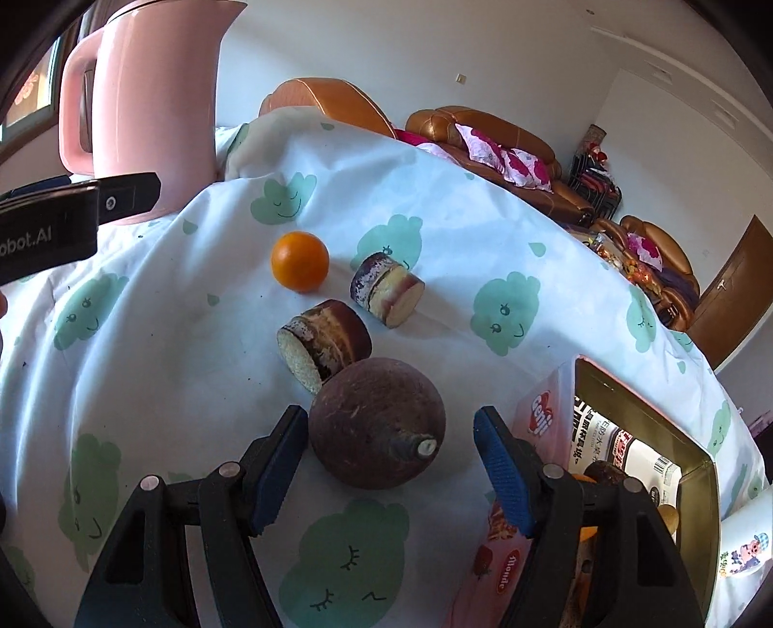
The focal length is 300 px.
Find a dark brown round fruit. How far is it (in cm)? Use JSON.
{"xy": [377, 419], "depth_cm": 8.8}
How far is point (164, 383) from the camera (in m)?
0.108
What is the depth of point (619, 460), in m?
0.142
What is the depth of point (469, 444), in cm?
13.5
